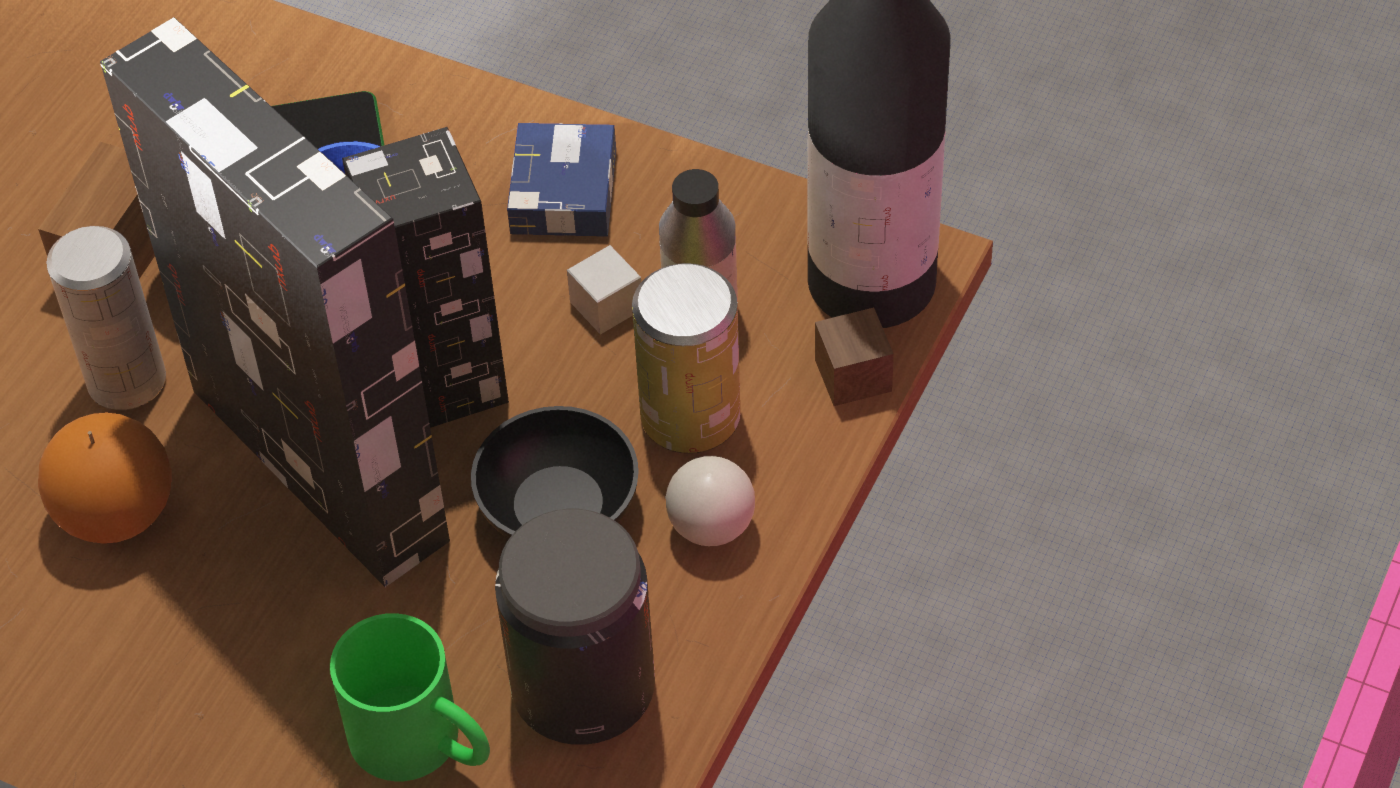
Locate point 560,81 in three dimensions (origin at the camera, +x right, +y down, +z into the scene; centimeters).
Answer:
(-16.2, -36.3, 326.6)

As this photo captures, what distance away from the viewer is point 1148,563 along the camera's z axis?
283.9cm

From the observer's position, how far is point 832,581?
2837mm

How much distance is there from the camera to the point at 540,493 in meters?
1.818

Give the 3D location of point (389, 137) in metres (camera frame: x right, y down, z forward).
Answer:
(-0.222, -0.184, 2.016)

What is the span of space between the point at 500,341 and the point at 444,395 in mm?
56

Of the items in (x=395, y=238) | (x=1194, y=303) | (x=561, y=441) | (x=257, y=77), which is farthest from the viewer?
(x=1194, y=303)

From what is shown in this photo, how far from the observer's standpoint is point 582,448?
1.829 m

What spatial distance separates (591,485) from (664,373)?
0.100 m

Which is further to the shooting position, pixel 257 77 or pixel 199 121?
pixel 257 77

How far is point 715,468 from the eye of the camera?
1762 mm

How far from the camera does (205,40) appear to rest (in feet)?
6.825

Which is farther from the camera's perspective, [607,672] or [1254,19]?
[1254,19]

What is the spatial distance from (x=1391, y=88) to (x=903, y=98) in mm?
1651

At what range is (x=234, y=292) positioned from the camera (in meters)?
1.678

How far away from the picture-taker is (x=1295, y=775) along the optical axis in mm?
2688

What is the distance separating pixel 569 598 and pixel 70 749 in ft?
1.121

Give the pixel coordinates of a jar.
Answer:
[576, 626]
